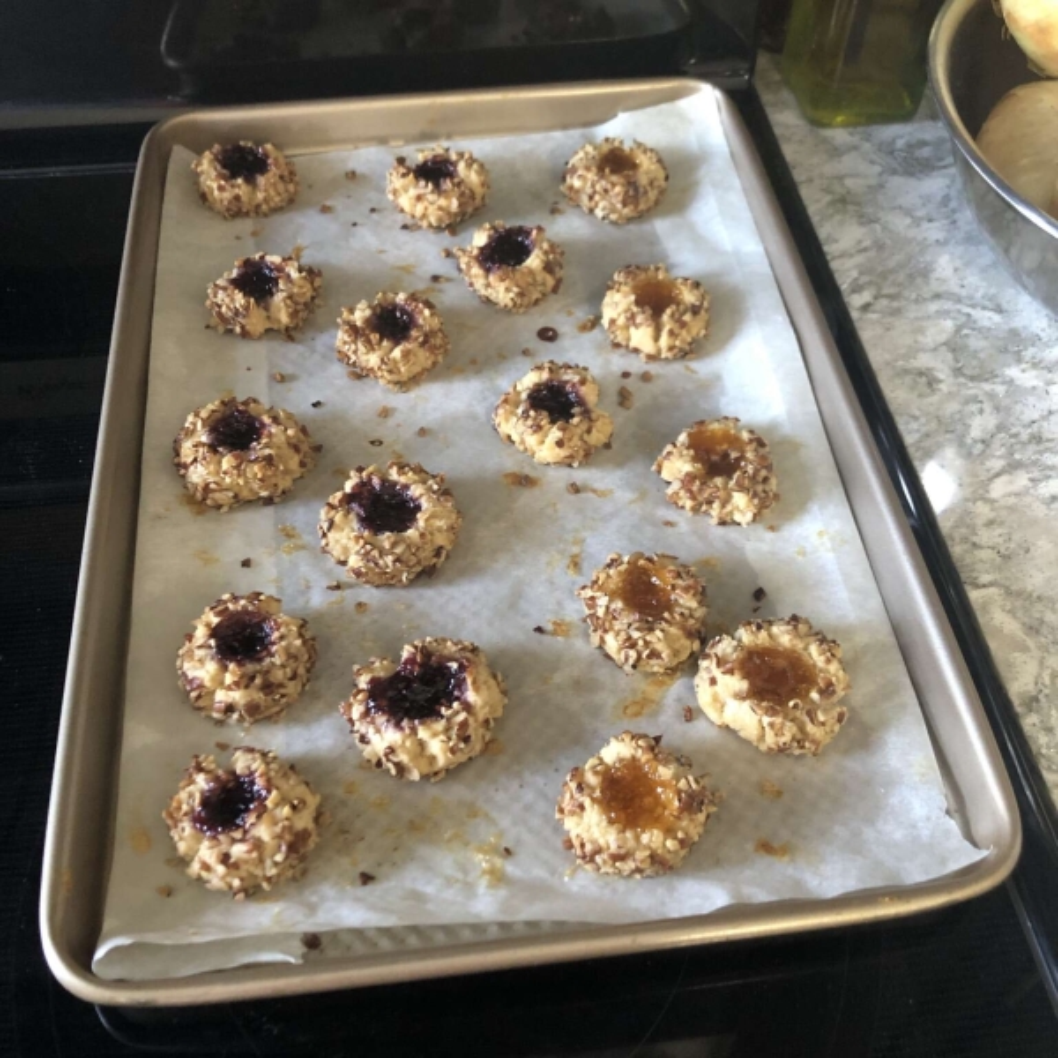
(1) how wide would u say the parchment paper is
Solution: 303 mm.
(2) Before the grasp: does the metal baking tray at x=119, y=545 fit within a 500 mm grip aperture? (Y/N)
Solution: Y.
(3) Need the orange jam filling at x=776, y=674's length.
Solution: 31 mm.
